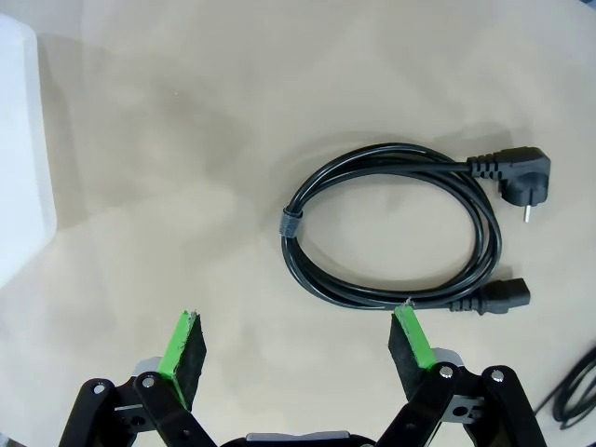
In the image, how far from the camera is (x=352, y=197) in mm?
204

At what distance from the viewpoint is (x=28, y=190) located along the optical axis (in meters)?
0.186

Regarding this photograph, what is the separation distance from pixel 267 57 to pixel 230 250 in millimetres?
123

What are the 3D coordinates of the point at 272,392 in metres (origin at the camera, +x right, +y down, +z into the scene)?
(-0.021, 0.135, 0.258)

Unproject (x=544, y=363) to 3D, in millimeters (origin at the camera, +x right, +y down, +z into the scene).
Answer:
(249, 136, 256)

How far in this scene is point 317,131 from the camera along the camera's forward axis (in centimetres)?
19.2

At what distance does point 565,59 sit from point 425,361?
0.238 meters

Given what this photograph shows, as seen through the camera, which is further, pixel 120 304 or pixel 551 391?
pixel 551 391

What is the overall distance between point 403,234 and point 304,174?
0.246 feet

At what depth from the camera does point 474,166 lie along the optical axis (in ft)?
0.583

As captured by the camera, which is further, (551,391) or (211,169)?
(551,391)

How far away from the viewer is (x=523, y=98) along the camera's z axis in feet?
0.590

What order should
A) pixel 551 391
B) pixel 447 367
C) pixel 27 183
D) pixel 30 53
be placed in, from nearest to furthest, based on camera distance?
pixel 447 367
pixel 30 53
pixel 27 183
pixel 551 391

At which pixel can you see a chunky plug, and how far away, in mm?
(525, 175), 170 mm

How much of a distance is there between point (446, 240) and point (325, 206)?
0.283ft

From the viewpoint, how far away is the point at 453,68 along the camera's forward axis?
0.177m

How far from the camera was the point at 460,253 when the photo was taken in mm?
216

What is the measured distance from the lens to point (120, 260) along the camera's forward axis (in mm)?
219
